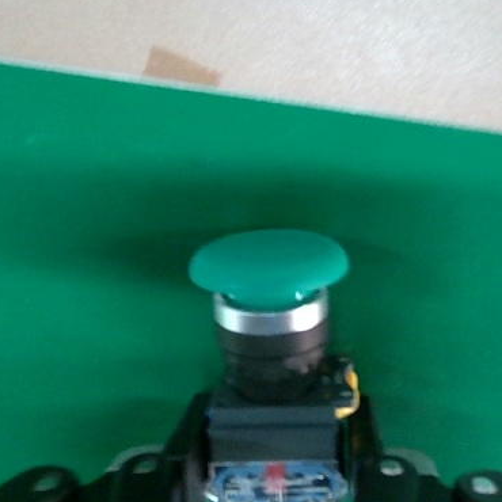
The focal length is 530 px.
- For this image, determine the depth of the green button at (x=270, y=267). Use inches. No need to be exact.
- 5 inches
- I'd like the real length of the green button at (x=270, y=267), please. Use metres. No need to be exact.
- 0.04 metres
